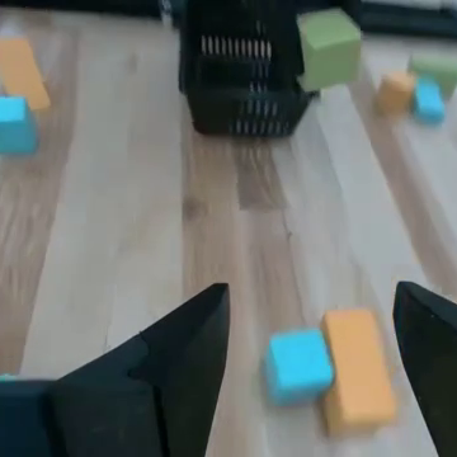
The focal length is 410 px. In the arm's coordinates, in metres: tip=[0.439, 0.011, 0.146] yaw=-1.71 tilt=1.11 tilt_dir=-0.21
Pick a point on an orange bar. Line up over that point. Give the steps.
Orange bar: at (357, 368)
Where the gripper would land: (256, 454)
Offset right in the image ≈ 0.050 m
Offset up in the image ≈ 0.036 m
Image right, in the arm's axes = (cos(yaw), sin(yaw)) = (cos(-1.71), sin(-1.71)) = (-0.139, -0.990)
Image up, in the arm's axes = (-sin(yaw), cos(yaw)) = (0.990, -0.139)
Move = offset right × image right + offset up × image up = 0.050 × (-0.139, -0.990) + 0.036 × (0.990, -0.139) = (0.029, -0.055) m
New position = tip + move = (0.439, 0.011) + (0.029, -0.055) = (0.468, -0.044) m
Distance to move = √(0.029² + (-0.055)²) = 0.062 m
Lined up before moving (within 0.02 m)? 0.062 ≥ 0.02, so no
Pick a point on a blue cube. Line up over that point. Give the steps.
Blue cube: at (298, 362)
Where the gripper would land: (256, 454)
Offset right in the image ≈ 0.018 m
Offset up in the image ≈ 0.038 m
Image right, in the arm's axes = (cos(yaw), sin(yaw)) = (cos(-1.71), sin(-1.71)) = (-0.139, -0.990)
Image up, in the arm's axes = (-sin(yaw), cos(yaw)) = (0.990, -0.139)
Move = offset right × image right + offset up × image up = 0.018 × (-0.139, -0.990) + 0.038 × (0.990, -0.139) = (0.035, -0.023) m
New position = tip + move = (0.439, 0.011) + (0.035, -0.023) = (0.474, -0.012) m
Distance to move = √(0.035² + (-0.023)²) = 0.042 m
Lined up before moving (within 0.02 m)? 0.042 ≥ 0.02, so no
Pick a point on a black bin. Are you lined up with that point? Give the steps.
Black bin: at (243, 76)
Where the gripper would land: (256, 454)
Offset right in the image ≈ -0.029 m
Offset up in the image ≈ 0.349 m
Image right, in the arm's axes = (cos(yaw), sin(yaw)) = (cos(-1.71), sin(-1.71)) = (-0.139, -0.990)
Image up, in the arm's axes = (-sin(yaw), cos(yaw)) = (0.990, -0.139)
Move = offset right × image right + offset up × image up = -0.029 × (-0.139, -0.990) + 0.349 × (0.990, -0.139) = (0.350, -0.020) m
New position = tip + move = (0.439, 0.011) + (0.350, -0.020) = (0.789, -0.009) m
Distance to move = √(0.350² + (-0.020)²) = 0.351 m
Lined up (within 0.02 m)? 0.351 ≥ 0.02, so no
